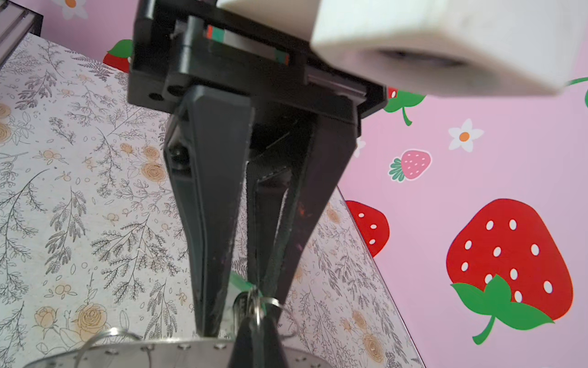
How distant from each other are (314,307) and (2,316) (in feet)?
1.255

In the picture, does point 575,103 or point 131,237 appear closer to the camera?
point 131,237

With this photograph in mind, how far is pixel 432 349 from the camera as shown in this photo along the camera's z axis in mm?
603

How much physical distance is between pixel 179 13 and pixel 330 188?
77 mm

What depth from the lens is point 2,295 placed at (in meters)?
0.256

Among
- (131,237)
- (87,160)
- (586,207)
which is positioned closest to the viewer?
(131,237)

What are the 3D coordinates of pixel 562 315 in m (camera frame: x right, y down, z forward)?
(0.371, 0.170, 0.491)

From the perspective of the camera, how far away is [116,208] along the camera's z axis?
1.251 ft

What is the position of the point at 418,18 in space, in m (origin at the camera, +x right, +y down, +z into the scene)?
(0.016, -0.020, 0.040)

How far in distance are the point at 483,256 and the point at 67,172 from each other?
0.662 metres

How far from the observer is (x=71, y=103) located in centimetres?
43.9

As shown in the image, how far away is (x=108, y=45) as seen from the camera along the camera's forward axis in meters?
0.583

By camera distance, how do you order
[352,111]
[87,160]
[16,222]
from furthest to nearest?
[87,160] → [16,222] → [352,111]

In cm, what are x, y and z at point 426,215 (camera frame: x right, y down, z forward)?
(26.4, 5.7, 66.7)

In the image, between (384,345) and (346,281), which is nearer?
(384,345)

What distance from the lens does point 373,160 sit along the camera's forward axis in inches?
31.29

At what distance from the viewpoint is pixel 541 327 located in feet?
1.655

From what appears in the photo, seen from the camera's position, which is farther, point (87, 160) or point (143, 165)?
point (143, 165)

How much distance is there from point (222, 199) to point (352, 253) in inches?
23.51

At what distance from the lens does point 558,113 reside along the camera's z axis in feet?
1.773

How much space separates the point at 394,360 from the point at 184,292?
364mm

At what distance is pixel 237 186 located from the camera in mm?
99

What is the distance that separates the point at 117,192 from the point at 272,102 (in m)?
0.378
